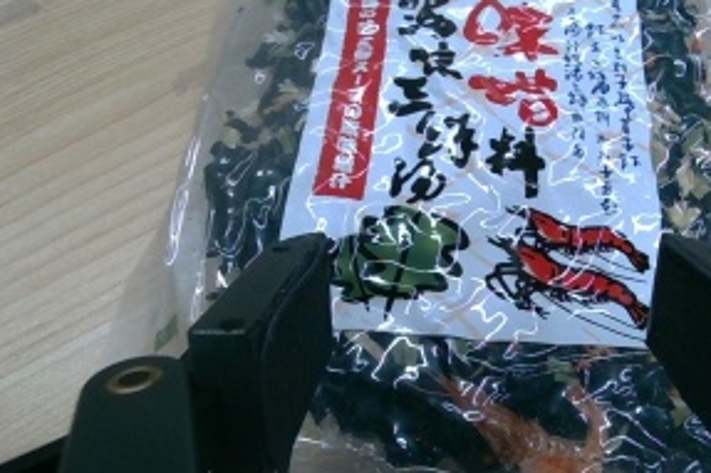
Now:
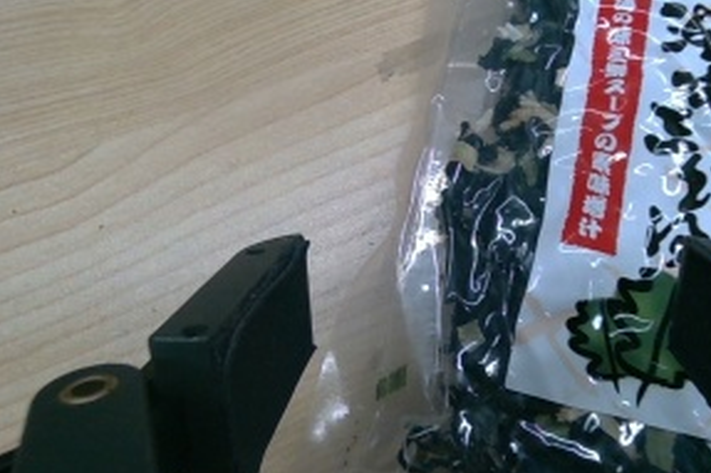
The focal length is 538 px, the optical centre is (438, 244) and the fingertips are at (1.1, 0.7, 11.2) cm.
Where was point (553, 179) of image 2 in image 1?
[305, 145]
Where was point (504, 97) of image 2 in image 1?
[267, 89]
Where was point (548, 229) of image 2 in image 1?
[299, 185]
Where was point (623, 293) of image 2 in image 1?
[368, 229]
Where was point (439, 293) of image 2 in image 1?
[202, 252]
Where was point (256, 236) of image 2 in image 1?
[56, 243]
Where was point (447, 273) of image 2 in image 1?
[207, 234]
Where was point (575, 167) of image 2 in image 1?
[326, 133]
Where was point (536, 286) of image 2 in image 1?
[290, 233]
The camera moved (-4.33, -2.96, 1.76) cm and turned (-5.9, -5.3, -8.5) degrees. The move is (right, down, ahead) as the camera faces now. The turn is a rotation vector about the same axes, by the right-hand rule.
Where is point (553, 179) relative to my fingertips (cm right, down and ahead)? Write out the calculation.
In image 1: (305, 145)
Lens distortion: small
Without the rotation = (305, 145) rotated by (5.9, 5.3, 8.5) degrees = (374, 74)
Parallax in x = 374 - 553 = -179 px
Pixels from centre = 374 - 438 = -64 px
Depth = (focal length * move right - pixels from centre * move ahead) / parallax = (538 * (-4.33) - (-64) * 1.76) / (-179) = (-2329.54 - (-112.64)) / (-179) = -2216.9 / (-179) = 12.4 cm
Right of the camera = (x - centre x) * depth / focal length = (553 - 438) * 12.4 / 538 = 2.7 cm
Down from the camera = (y - centre y) * depth / focal length = (179 - 244) * 12.4 / 538 = -1.5 cm
From the fingertips = (right, down, depth) - fingertips = (2.7, -1.5, 12.4) - (1.1, 0.7, 11.2) = (1.6, -2.2, 1.2) cm
Between the fingers? no
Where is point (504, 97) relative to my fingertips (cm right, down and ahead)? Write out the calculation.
In image 1: (267, 89)
Lens distortion: small
Without the rotation = (267, 89) rotated by (5.9, 5.3, 8.5) degrees = (344, 11)
Parallax in x = 344 - 504 = -160 px
Pixels from centre = 344 - 438 = -94 px
Depth = (focal length * move right - pixels from centre * move ahead) / parallax = (538 * (-4.33) - (-94) * 1.76) / (-160) = (-2329.54 - (-165.44)) / (-160) = -2164.1 / (-160) = 13.5 cm
Right of the camera = (x - centre x) * depth / focal length = (504 - 438) * 13.5 / 538 = 1.7 cm
Down from the camera = (y - centre y) * depth / focal length = (97 - 244) * 13.5 / 538 = -3.7 cm
From the fingertips = (right, down, depth) - fingertips = (1.7, -3.7, 13.5) - (1.1, 0.7, 11.2) = (0.6, -4.4, 2.3) cm
Between the fingers? no
